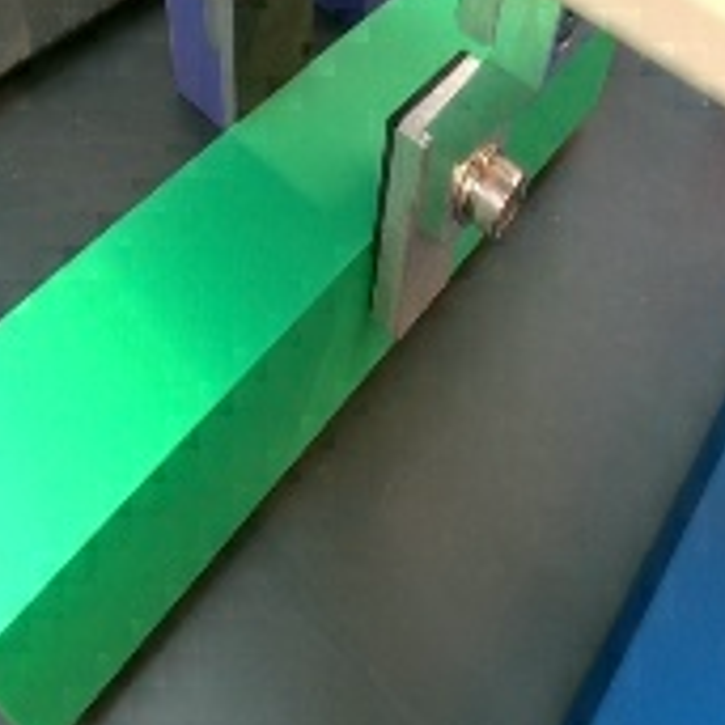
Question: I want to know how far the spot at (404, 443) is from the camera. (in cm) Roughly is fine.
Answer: Its depth is about 16 cm.

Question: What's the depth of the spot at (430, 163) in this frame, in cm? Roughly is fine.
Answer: It's roughly 11 cm from the lens.

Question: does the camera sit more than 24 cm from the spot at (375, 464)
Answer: no

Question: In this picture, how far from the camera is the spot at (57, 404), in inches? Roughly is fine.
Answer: I'd say 4 in.

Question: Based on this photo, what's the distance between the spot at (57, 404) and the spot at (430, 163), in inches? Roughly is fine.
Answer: About 3 in, straight-line.

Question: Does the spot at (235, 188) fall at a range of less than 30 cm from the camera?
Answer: yes

